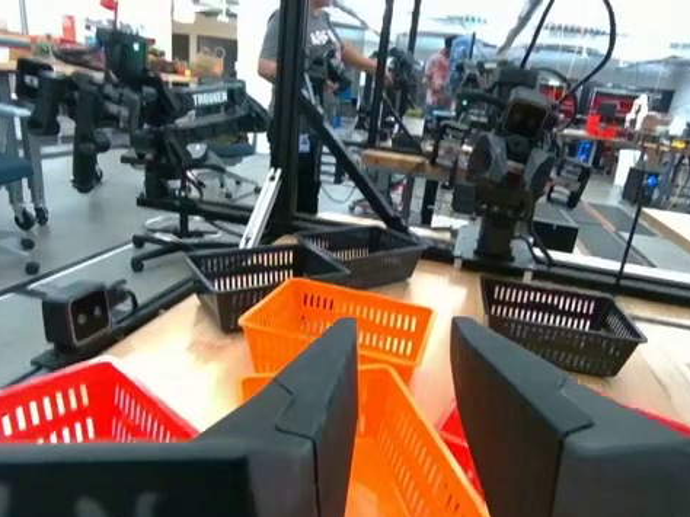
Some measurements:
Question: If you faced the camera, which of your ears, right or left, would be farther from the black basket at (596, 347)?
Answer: right

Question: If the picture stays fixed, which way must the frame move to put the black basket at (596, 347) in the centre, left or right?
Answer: right

